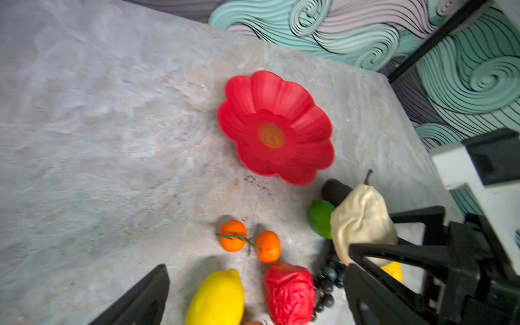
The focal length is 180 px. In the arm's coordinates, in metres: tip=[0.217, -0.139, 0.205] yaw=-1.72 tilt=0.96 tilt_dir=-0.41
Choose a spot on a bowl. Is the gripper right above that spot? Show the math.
Bowl: at (279, 129)
Spot straight below the gripper: (206, 266)
Gap right in the image ≈ 0.135 m
Gap up in the image ≈ 0.258 m
Image right, in the arm's axes = (cos(yaw), sin(yaw)) = (cos(-1.72), sin(-1.72)) = (-0.149, -0.989)
Image up, in the arm's axes = (-sin(yaw), cos(yaw)) = (0.989, -0.149)
Move = gap right · image right + gap up · image up = 0.135 · (-0.149, -0.989) + 0.258 · (0.989, -0.149) = (0.235, -0.172) m
Target = tip + move = (0.217, -0.139) + (0.235, -0.172) = (0.452, -0.311) m
Distance to move = √(0.235² + (-0.172)²) = 0.291 m
Lined up (within 0.02 m)? 0.291 ≥ 0.02, so no
